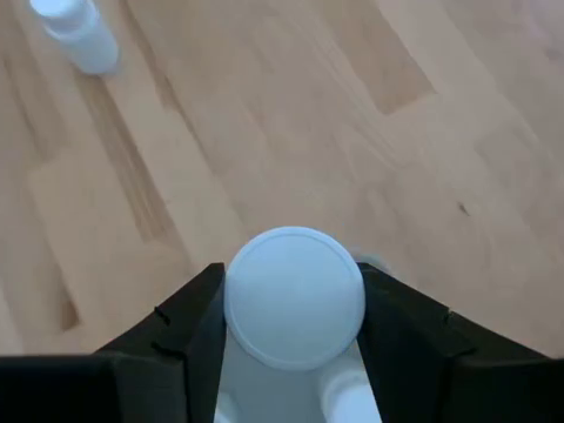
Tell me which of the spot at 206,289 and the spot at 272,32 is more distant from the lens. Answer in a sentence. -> Between the spot at 206,289 and the spot at 272,32, the one lying at greater depth is the spot at 272,32.
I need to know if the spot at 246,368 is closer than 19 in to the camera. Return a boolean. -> true
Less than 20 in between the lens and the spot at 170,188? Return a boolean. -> true
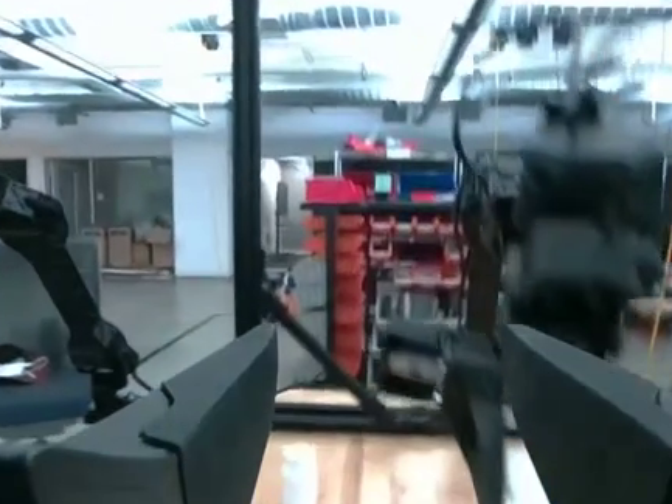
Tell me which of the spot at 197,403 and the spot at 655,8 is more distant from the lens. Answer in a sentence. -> Between the spot at 197,403 and the spot at 655,8, the one lying at greater depth is the spot at 655,8.
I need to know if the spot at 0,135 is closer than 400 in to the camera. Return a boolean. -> true
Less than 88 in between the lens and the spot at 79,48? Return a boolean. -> false
